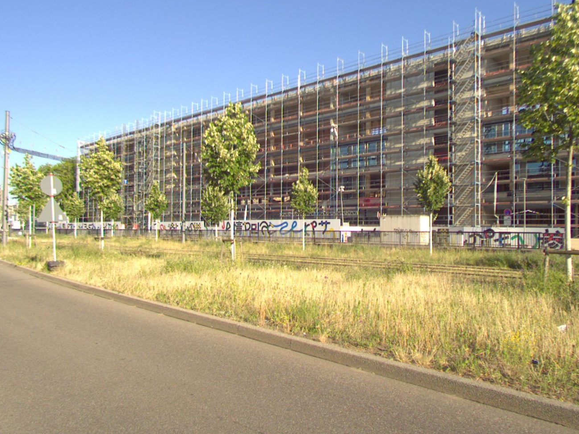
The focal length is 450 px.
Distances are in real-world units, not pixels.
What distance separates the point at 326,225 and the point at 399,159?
11.4 metres

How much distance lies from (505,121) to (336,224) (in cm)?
1918

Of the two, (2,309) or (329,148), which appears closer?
(2,309)

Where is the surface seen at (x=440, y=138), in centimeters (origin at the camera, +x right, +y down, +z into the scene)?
(1701, -861, 5004)

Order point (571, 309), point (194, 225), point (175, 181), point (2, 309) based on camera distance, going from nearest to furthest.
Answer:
point (571, 309) → point (2, 309) → point (194, 225) → point (175, 181)

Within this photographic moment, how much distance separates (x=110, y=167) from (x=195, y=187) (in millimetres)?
54283

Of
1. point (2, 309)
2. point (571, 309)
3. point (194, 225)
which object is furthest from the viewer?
point (194, 225)

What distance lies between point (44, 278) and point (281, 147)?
172ft

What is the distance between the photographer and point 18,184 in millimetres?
28088

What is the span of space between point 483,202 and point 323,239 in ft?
54.4

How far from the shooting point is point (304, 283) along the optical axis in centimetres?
1029

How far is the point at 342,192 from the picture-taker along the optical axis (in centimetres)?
4955

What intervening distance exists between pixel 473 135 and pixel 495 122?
2.54 meters

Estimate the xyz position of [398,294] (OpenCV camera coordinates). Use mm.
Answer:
(2161, 1499, 8789)

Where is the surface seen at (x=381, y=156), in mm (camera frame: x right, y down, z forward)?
(10530, -6674, 50699)

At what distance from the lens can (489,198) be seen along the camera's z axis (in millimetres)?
43720

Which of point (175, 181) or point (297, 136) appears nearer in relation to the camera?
point (297, 136)

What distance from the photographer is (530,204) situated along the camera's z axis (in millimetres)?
39710

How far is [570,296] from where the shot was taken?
27.6ft

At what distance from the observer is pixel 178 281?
33.7 feet

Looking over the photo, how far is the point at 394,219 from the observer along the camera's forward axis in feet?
144

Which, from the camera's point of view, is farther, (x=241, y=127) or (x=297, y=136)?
(x=297, y=136)

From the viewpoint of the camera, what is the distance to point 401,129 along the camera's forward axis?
5044 cm
